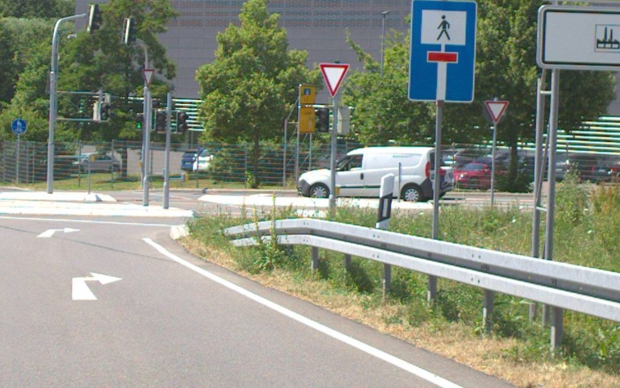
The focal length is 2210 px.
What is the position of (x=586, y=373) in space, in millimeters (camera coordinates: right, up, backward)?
(1891, -1219, -15181)

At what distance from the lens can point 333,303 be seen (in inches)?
880

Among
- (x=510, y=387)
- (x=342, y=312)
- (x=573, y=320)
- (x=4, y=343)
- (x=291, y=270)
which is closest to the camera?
(x=510, y=387)

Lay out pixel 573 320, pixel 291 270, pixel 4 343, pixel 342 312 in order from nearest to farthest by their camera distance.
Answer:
pixel 573 320 → pixel 4 343 → pixel 342 312 → pixel 291 270

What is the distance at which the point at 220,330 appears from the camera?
18931mm

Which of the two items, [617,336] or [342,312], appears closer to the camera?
[617,336]

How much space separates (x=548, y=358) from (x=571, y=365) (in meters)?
0.23

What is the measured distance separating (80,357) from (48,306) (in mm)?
5334

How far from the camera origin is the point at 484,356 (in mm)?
16497

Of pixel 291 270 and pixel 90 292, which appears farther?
pixel 291 270

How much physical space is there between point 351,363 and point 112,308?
5.83 m

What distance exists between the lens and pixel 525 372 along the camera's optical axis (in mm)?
15293

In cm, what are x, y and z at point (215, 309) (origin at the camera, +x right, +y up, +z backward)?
(-92, -111, -2144)

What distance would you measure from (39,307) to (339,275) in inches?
197

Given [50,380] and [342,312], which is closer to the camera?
[50,380]

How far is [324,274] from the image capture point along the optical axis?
83.5 feet

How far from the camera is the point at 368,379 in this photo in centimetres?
1506

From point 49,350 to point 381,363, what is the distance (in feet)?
8.81

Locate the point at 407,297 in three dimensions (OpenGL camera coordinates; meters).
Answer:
(0.95, -1.00, -21.61)

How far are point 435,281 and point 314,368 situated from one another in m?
6.03

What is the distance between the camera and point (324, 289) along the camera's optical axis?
24.2 meters

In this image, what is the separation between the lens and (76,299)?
74.6ft

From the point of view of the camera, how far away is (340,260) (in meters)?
25.6
